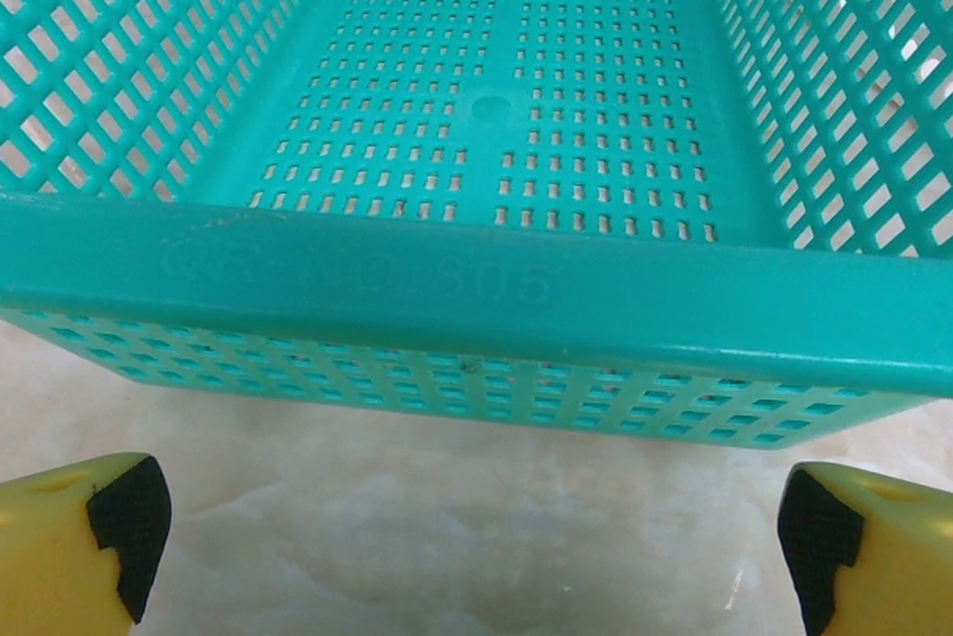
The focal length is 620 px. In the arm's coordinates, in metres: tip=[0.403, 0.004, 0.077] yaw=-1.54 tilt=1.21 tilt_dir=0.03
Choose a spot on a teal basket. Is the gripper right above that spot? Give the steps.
Teal basket: at (447, 282)
Where the gripper would land: (472, 489)
Error right in the image ≈ -0.003 m
Error up in the image ≈ 0.007 m
Image right, in the arm's axes = (cos(yaw), sin(yaw)) = (cos(-1.54), sin(-1.54)) = (0.031, -1.000)
Image up, in the arm's axes = (-sin(yaw), cos(yaw)) = (1.000, 0.031)
Move = error right × image right + error up × image up = -0.003 × (0.031, -1.000) + 0.007 × (1.000, 0.031) = (0.007, 0.003) m
New position = tip + move = (0.403, 0.004) + (0.007, 0.003) = (0.410, 0.007) m
Length of the move = √(0.007² + 0.003²) = 0.008 m
Lined up (within 0.02 m)? 0.008 < 0.02, so yes
